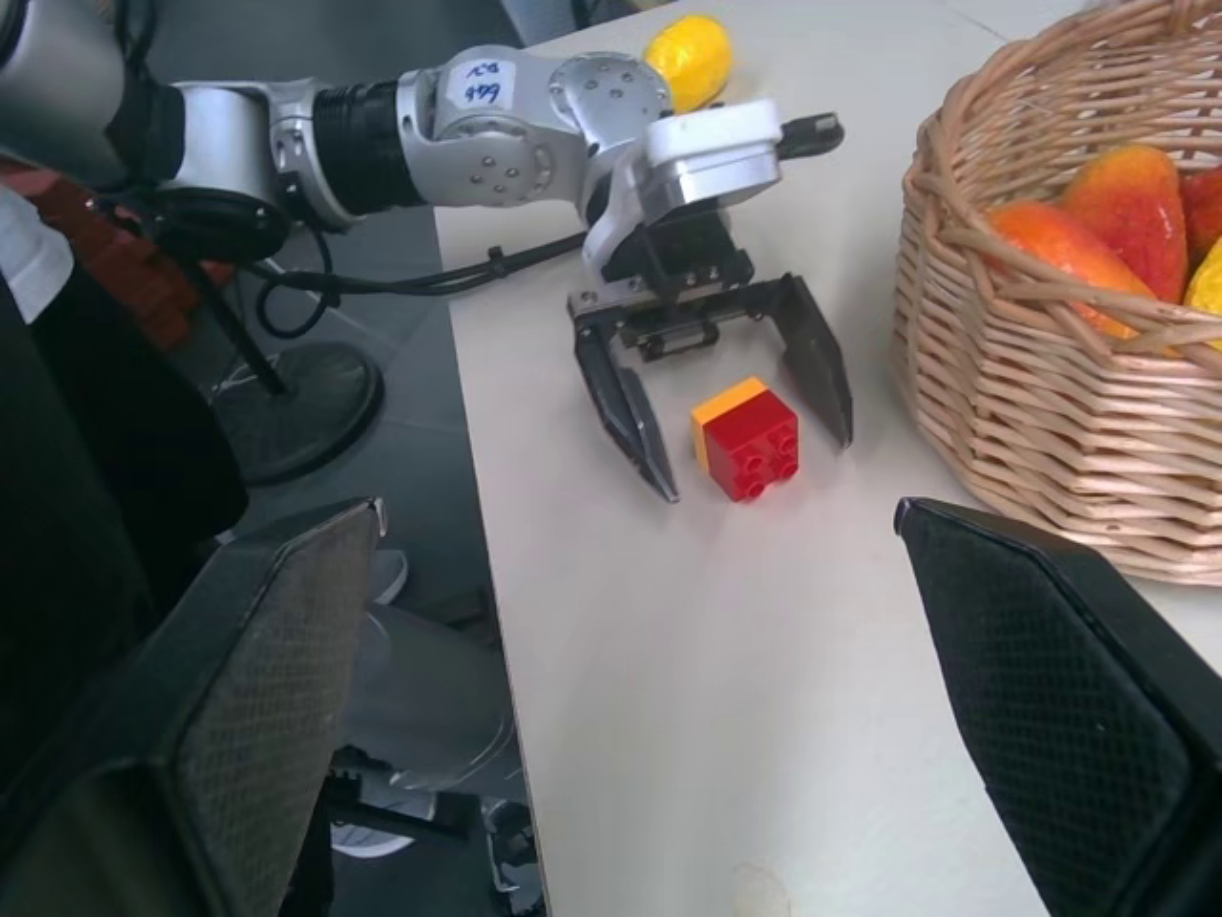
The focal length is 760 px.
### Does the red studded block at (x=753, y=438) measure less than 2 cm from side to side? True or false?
False.

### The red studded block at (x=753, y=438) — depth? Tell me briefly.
The red studded block at (x=753, y=438) sits about 27.3 cm away.

